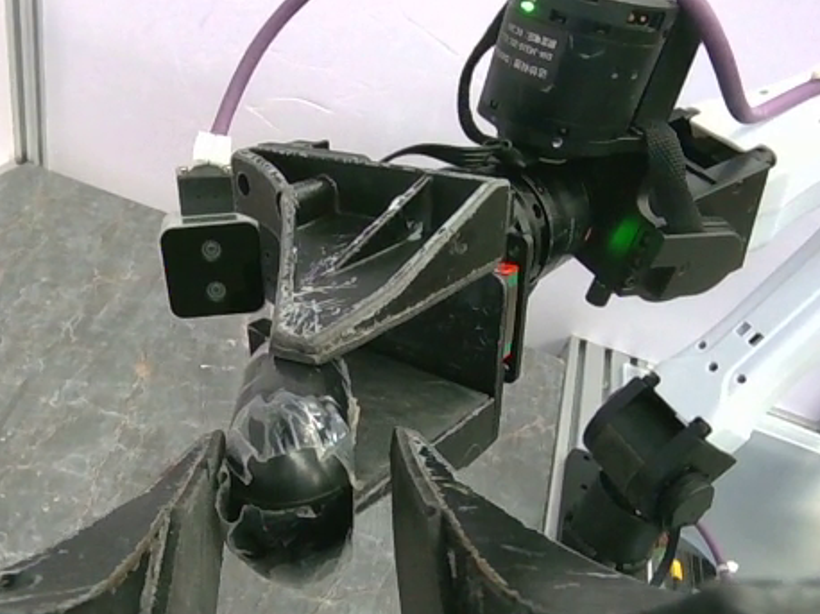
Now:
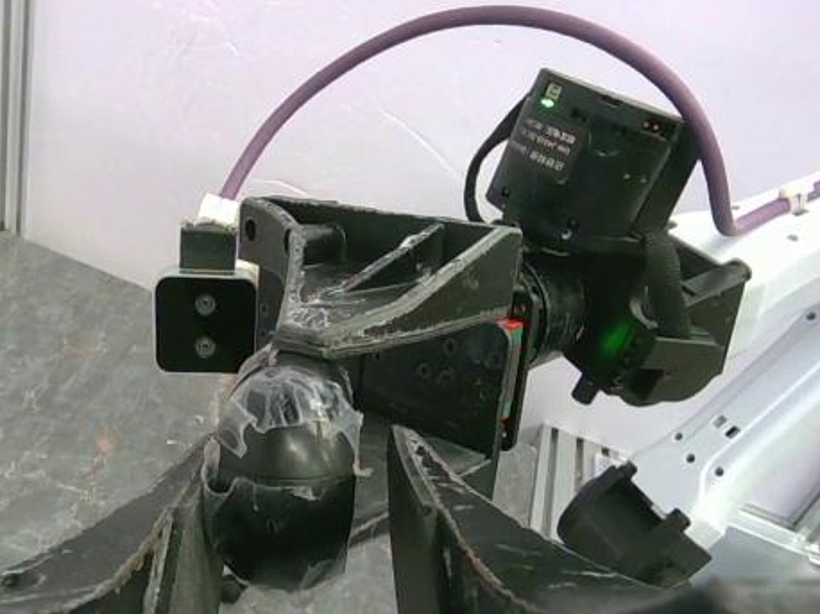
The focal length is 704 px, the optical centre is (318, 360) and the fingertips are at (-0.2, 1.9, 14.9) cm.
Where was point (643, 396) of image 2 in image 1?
[658, 292]
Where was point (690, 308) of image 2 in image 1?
[703, 201]
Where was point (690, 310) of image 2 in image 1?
[702, 203]
